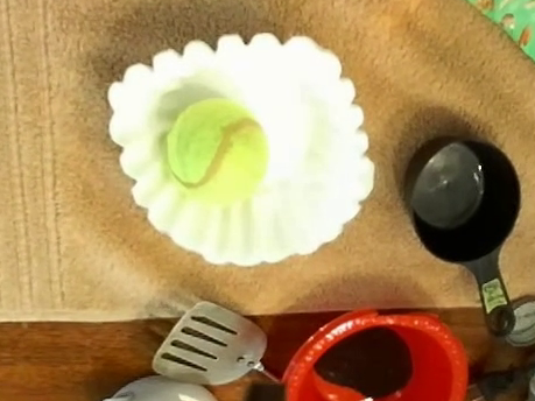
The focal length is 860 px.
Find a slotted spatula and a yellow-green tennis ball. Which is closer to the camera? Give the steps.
Slotted spatula: at (208, 344), depth ~ 60.1 cm
Yellow-green tennis ball: at (217, 150), depth ~ 50.5 cm
Depths: 50.5 < 60.1
Answer: yellow-green tennis ball
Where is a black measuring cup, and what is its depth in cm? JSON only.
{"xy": [495, 204], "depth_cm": 62.3}
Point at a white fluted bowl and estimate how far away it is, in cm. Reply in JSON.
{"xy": [310, 157], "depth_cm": 56.8}
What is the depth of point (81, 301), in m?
0.581
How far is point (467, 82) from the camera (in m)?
0.576
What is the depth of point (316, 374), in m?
0.662
